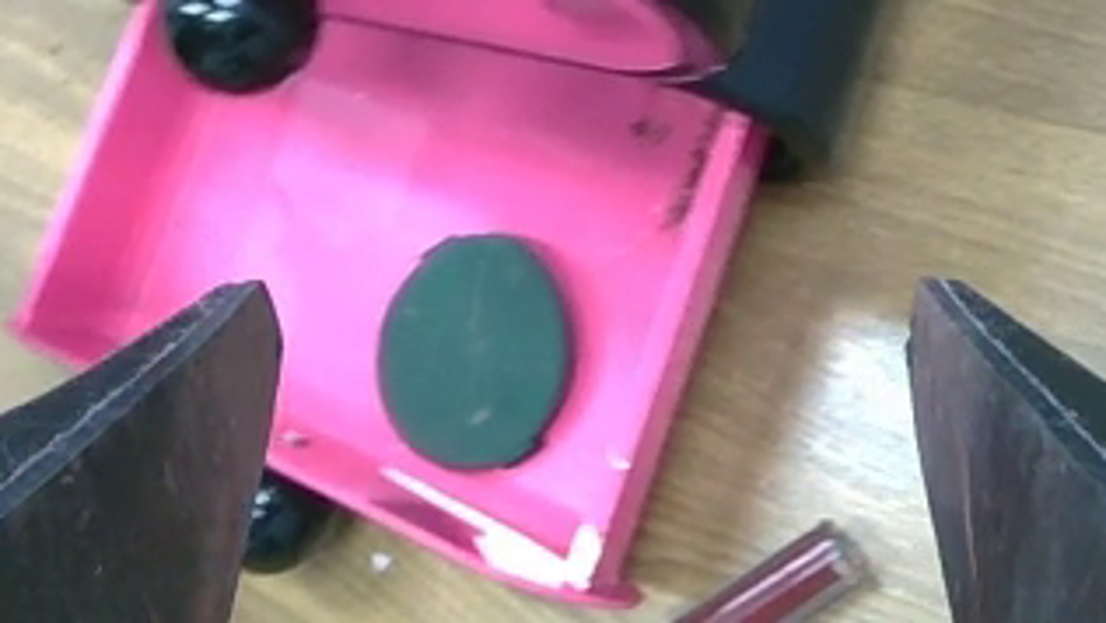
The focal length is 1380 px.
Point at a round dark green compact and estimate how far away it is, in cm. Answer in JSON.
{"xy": [470, 355], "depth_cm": 30.4}
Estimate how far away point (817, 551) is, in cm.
26.8
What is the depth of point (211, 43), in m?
0.255
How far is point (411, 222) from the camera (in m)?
0.332
